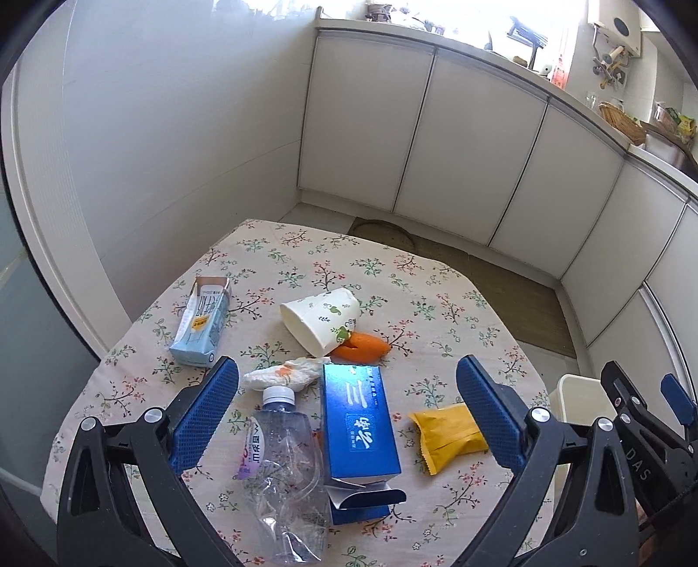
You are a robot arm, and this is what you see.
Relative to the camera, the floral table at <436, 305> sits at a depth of 40.1 centimetres.
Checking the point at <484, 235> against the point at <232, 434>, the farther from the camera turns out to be the point at <484, 235>.
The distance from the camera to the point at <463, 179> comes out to 82.4 centimetres.
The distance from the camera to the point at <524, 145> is 66.6 centimetres.
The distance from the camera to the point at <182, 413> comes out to 6.6 centimetres.
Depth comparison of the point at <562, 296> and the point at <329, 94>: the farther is the point at <562, 296>.
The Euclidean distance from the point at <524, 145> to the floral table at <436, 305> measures 72.0 centimetres.
